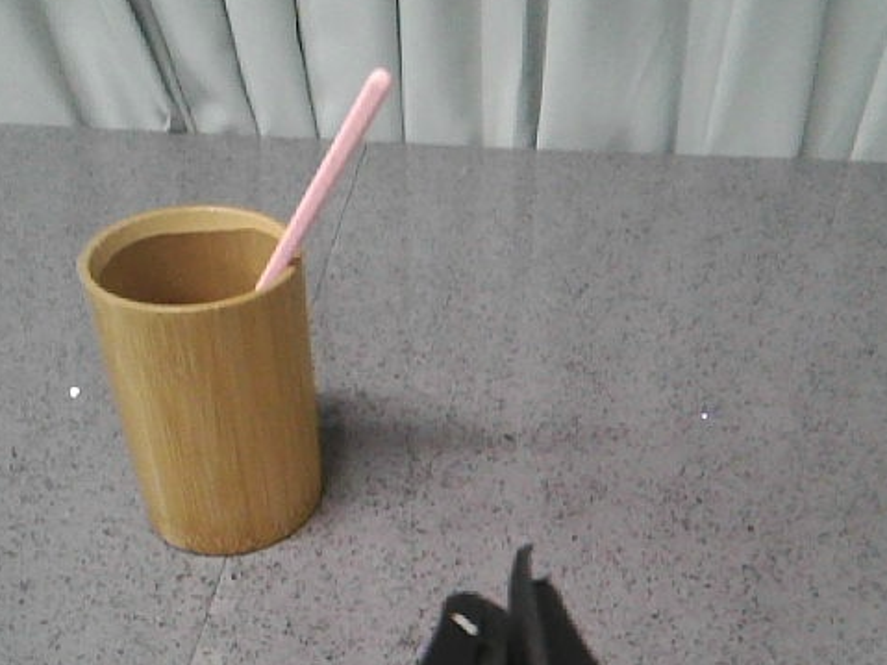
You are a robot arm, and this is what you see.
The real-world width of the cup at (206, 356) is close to 7.8 cm.
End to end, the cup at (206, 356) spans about 14.9 cm.
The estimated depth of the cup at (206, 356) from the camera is 33.6 cm.
